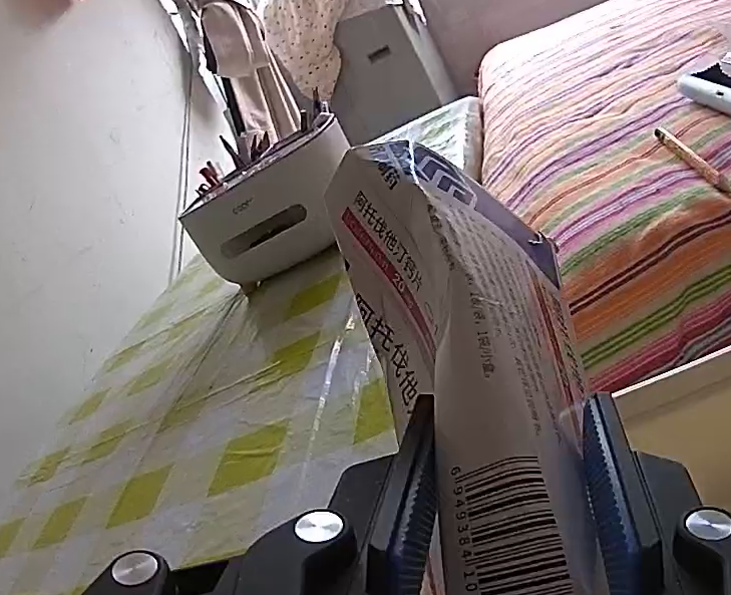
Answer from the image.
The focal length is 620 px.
**Which of these is closer to the viewer: the surface at 359,482 or the surface at 580,176?**
the surface at 359,482

**Is the surface at 684,12 nearer than 400 mm to the camera or not? Answer yes or no.**
no

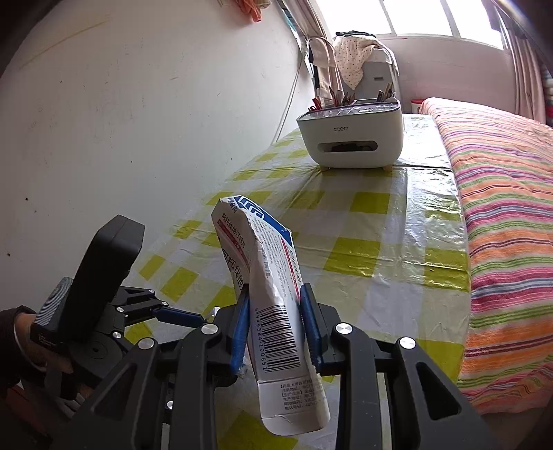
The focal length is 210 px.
**Which of these is closer to the viewer: the white desktop organiser box at 351,138 or the surface at 310,145?**
the white desktop organiser box at 351,138

**Is the surface at 135,206 nearer than 400 mm to the camera or not? Answer yes or no.**
no

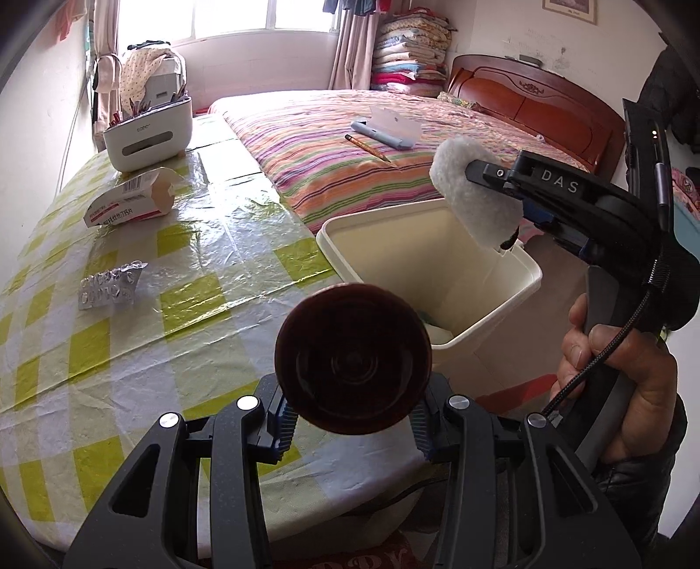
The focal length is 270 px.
**Which of these is closer to the viewer: the torn medicine box at 131,199 or the dark brown round bottle at 352,363?**
the dark brown round bottle

**Is the white organiser at 147,134 nearer than 200 mm to the camera or not? Answer yes or no.**
no

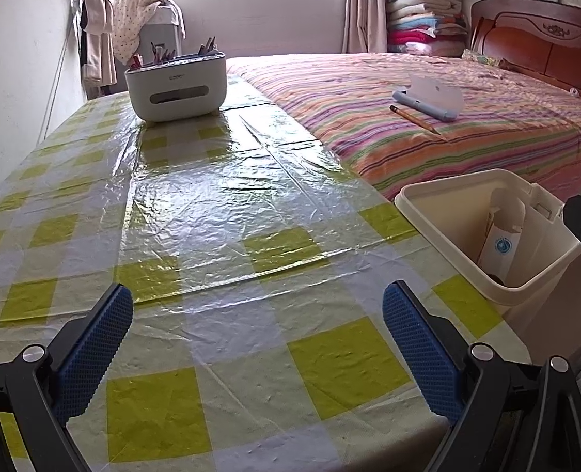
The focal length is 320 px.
**Which of these is closer to the viewer: the striped bed at 461,115 or the surface at 381,257?**
the surface at 381,257

**Is the checkered table at 203,224 nearer than 140 mm to the camera or not? Answer yes or no.**
no

